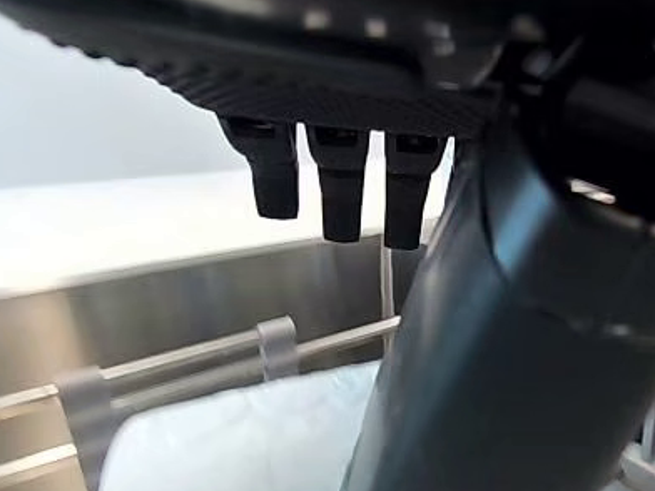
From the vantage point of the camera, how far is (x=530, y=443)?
0.193 ft

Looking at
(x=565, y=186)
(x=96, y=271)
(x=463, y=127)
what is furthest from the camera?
(x=96, y=271)

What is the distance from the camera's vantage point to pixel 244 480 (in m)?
0.140

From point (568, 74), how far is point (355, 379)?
0.121 m

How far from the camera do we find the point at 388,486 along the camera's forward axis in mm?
75

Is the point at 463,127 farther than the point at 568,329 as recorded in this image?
Yes

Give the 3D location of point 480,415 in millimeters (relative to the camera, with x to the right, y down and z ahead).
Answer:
(19, 21, 60)

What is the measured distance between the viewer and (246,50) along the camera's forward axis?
0.057 metres

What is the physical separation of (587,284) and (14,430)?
0.283m

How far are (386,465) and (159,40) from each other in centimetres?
6.2

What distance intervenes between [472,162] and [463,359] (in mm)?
24

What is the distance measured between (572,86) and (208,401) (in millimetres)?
144

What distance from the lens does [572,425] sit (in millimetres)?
56

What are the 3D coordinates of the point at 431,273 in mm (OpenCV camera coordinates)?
(13, 4, 65)

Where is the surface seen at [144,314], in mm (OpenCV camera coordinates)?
(-98, 38, 304)

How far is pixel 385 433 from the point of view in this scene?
75mm

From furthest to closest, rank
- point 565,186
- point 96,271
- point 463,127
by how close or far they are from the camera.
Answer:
point 96,271, point 463,127, point 565,186

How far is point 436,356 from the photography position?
6.1cm

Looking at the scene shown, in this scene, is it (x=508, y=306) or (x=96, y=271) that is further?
(x=96, y=271)

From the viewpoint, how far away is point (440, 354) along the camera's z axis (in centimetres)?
6.1

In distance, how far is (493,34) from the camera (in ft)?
0.164

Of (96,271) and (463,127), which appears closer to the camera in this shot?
(463,127)
